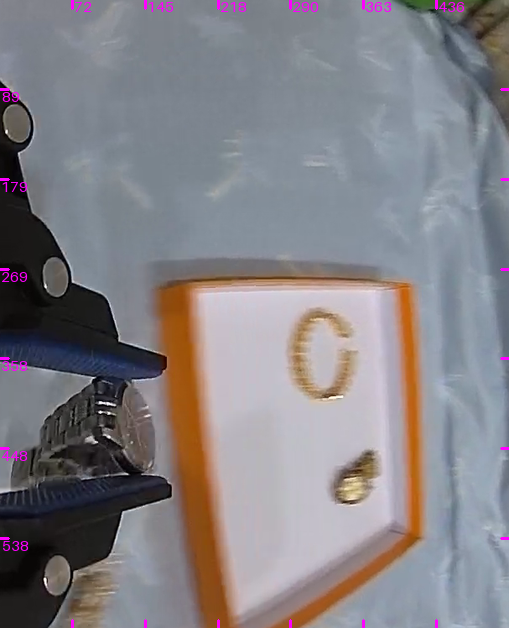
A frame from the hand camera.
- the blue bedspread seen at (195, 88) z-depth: 29 cm
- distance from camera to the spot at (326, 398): 34 cm
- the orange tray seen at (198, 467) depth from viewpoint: 24 cm
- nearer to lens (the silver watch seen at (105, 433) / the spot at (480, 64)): the silver watch seen at (105, 433)
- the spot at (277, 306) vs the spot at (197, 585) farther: the spot at (277, 306)
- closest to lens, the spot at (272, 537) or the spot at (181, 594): the spot at (181, 594)
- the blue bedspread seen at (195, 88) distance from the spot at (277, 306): 14 cm
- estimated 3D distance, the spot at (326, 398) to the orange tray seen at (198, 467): 13 cm
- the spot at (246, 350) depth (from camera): 30 cm
